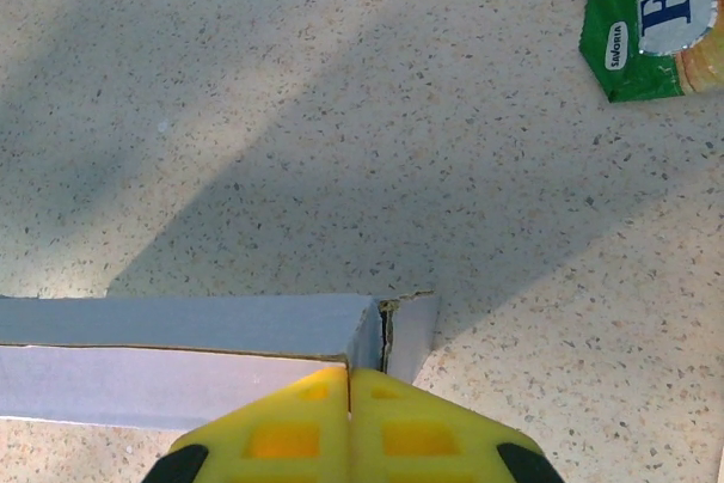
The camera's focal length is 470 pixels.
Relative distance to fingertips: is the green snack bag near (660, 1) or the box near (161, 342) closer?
The box is the closer one.

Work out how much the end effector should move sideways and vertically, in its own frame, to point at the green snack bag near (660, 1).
Move the gripper 147 mm to the right and 68 mm up.

